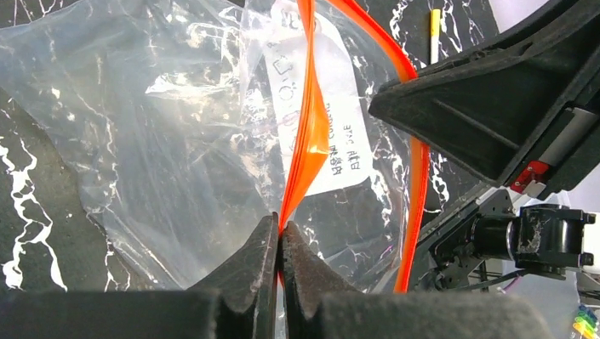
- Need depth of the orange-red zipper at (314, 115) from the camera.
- Estimated at 13.3 cm.
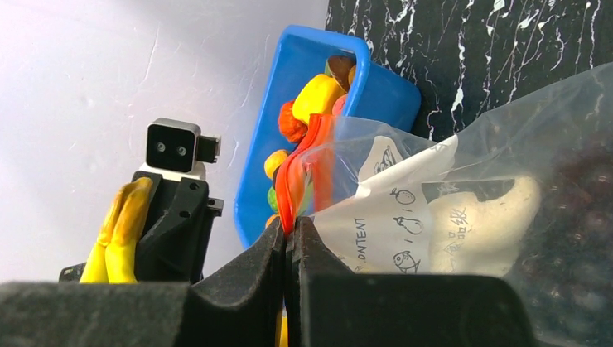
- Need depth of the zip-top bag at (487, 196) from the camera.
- Estimated at 29.9 cm.
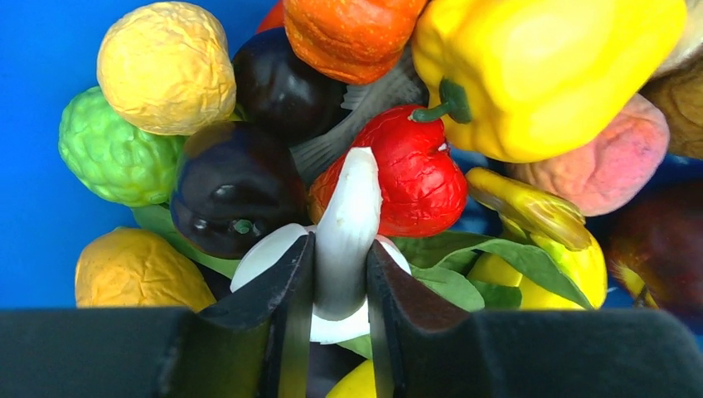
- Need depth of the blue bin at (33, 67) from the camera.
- Estimated at 18.2 cm.
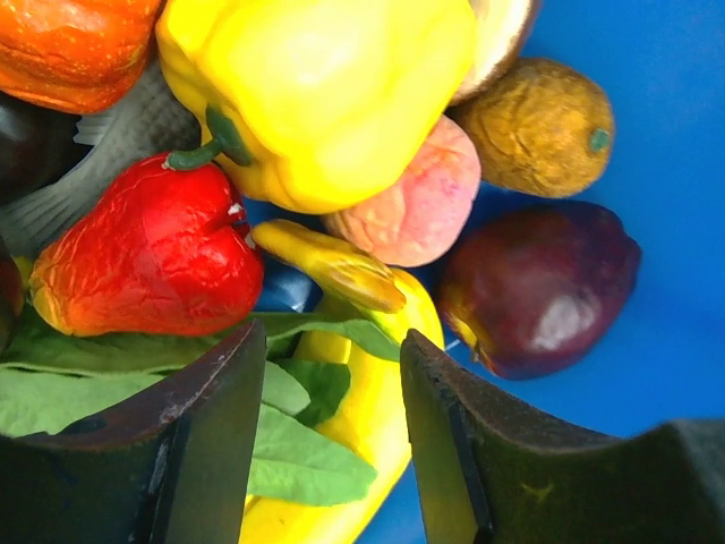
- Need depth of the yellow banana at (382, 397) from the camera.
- Estimated at 19.3 cm.
